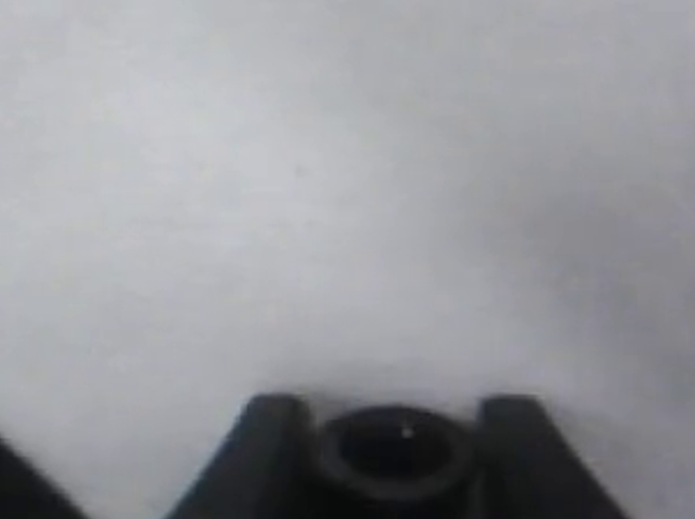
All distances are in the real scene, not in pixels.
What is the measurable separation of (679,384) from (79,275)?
6.5 cm

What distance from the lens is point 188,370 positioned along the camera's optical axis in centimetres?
12.7

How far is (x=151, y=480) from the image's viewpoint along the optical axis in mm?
133

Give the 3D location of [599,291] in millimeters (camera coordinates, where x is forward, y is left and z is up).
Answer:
(118, -26, -3)

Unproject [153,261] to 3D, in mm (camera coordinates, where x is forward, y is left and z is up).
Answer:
(123, 21, 0)

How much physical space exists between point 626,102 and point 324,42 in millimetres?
31

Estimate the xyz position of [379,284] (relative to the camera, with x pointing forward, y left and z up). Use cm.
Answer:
(12.1, -0.3, -0.3)

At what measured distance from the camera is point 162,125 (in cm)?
11.8

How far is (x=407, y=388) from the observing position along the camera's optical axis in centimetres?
12.5

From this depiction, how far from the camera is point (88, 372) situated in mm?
129

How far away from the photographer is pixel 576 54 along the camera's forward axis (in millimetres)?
110

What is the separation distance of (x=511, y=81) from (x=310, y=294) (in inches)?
1.23

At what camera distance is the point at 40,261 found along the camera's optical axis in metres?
0.125

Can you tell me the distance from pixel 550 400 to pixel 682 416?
1.4 centimetres

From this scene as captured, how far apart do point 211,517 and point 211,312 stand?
0.036 meters

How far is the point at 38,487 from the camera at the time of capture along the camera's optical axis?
0.131 m

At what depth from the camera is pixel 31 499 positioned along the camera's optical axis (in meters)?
0.131
